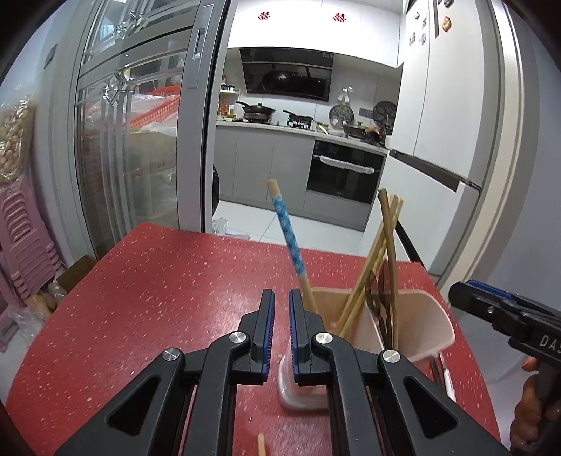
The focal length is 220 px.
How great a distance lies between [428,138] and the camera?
604mm

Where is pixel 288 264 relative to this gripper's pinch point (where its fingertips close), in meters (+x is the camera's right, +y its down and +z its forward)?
(0.010, 0.015, 0.309)

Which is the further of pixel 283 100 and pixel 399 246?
pixel 283 100

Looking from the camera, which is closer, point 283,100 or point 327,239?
point 327,239

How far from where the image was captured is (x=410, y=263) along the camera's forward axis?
0.500m

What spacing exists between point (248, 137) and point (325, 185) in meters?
0.801

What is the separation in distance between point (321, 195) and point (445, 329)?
176.5 cm

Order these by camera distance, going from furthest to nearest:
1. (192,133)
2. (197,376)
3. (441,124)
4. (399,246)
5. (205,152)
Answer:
1. (399,246)
2. (441,124)
3. (205,152)
4. (192,133)
5. (197,376)

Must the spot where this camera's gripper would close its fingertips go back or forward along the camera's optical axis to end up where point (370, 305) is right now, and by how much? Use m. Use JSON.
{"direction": "forward", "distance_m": 0.052}

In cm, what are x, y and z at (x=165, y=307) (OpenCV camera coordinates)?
(-18.3, 10.5, 29.0)

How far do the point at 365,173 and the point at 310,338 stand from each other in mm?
1824

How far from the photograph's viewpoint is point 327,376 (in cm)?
6.5

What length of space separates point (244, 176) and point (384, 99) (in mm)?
1644

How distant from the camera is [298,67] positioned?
5.325 feet

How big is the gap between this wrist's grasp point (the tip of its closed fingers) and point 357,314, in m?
0.097

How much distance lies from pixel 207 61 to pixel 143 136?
0.322 m

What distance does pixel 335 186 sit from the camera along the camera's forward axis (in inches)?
70.15

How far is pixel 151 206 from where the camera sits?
0.616 m

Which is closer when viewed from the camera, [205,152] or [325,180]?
[205,152]

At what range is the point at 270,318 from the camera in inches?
3.83

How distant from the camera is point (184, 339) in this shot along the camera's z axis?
0.252 metres

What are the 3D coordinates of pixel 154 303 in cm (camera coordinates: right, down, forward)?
(-20.5, 10.1, 29.2)

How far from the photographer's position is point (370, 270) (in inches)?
7.44

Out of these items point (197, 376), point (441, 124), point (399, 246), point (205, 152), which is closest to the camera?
point (197, 376)

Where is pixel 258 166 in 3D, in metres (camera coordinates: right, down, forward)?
(-0.217, -0.655, 1.856)

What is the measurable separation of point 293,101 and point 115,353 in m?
2.375

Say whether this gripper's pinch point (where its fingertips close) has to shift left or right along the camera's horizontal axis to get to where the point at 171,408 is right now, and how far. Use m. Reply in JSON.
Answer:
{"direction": "left", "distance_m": 0.035}
